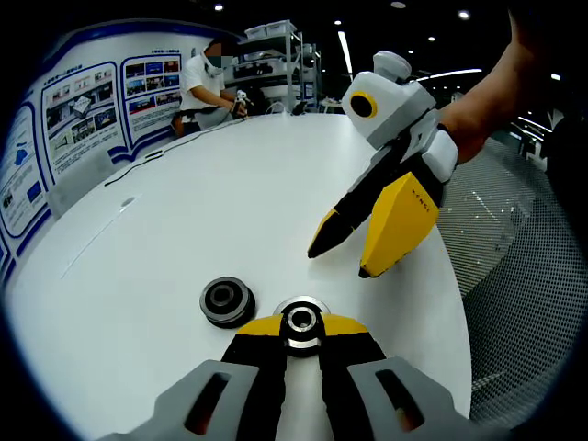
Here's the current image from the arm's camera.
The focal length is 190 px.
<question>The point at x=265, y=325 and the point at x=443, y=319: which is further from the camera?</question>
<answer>Between the point at x=265, y=325 and the point at x=443, y=319, the more distant from the lens is the point at x=443, y=319.</answer>
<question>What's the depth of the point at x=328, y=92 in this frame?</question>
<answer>The distance from the camera to the point at x=328, y=92 is 412.1cm.</answer>
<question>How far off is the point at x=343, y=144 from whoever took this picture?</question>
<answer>Judging by eye, the point at x=343, y=144 is 52.8cm from the camera.</answer>
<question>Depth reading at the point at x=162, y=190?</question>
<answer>The point at x=162, y=190 is at a depth of 34.6cm.</answer>
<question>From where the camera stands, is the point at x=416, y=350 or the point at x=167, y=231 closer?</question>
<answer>The nearer to the camera, of the point at x=416, y=350 and the point at x=167, y=231, is the point at x=416, y=350.</answer>
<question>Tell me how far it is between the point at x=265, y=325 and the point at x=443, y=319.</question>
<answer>The 3D distance between the point at x=265, y=325 and the point at x=443, y=319 comes to 14.9cm.</answer>
